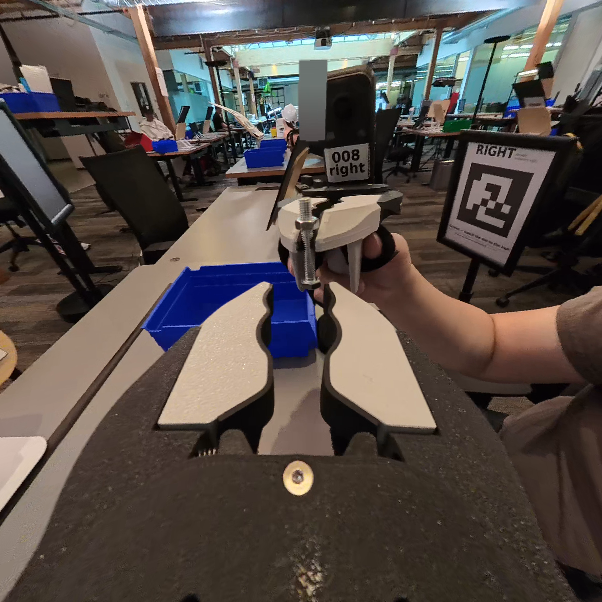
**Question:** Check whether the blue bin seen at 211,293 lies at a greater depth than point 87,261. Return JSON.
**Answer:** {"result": false}

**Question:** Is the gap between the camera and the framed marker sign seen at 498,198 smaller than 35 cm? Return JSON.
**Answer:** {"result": false}

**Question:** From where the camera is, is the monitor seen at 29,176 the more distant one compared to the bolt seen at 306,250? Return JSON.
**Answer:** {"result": true}

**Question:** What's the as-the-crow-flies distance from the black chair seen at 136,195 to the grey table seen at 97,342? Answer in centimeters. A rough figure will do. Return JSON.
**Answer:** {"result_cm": 104}

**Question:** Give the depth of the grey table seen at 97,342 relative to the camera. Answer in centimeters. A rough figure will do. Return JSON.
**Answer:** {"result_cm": 55}

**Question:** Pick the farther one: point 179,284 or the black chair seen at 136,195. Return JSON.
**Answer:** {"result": "black chair seen at 136,195"}

